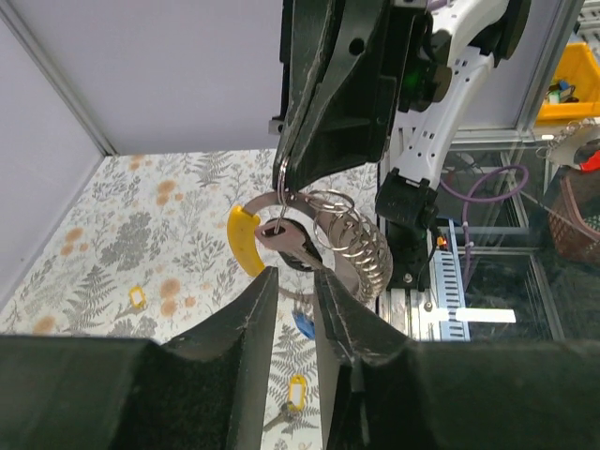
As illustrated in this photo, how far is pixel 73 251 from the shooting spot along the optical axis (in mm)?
759

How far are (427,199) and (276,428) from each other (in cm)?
38.0

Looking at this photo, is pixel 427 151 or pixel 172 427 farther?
pixel 427 151

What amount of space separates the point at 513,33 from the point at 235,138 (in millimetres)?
632

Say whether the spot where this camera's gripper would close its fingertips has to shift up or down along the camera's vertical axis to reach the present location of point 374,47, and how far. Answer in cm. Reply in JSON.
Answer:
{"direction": "up", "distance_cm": 11.4}

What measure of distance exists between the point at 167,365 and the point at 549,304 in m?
0.632

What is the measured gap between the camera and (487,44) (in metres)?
0.472

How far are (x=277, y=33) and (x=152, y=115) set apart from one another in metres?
0.389

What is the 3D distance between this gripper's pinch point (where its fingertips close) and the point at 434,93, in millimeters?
251

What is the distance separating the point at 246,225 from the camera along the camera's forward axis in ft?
0.595

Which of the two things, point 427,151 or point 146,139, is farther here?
point 146,139

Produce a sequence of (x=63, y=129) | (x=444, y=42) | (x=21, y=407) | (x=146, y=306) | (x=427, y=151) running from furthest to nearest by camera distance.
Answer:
1. (x=63, y=129)
2. (x=146, y=306)
3. (x=427, y=151)
4. (x=444, y=42)
5. (x=21, y=407)

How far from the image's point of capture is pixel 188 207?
30.87 inches

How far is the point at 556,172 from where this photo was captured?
27.23 inches

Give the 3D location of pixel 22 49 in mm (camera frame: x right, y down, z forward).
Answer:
(-592, -383, 765)

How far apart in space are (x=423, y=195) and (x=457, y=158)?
12.44 inches

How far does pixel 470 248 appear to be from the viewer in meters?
0.613

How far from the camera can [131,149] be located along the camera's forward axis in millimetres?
993

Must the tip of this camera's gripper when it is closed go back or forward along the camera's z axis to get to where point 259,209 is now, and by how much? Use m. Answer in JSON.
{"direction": "forward", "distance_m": 0.023}

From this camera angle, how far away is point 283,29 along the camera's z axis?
210 millimetres

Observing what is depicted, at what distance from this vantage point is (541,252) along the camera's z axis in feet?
1.937

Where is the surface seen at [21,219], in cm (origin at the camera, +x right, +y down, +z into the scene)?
(-59.7, -2.2, 76.4)

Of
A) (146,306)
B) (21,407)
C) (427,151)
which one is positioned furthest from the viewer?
(146,306)

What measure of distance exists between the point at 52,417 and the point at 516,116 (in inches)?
35.83

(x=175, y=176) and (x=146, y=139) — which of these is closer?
(x=175, y=176)

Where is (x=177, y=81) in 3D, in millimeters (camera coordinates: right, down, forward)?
(-280, -334, 812)

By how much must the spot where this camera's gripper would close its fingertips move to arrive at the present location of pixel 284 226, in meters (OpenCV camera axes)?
(-0.005, -0.020, 0.023)
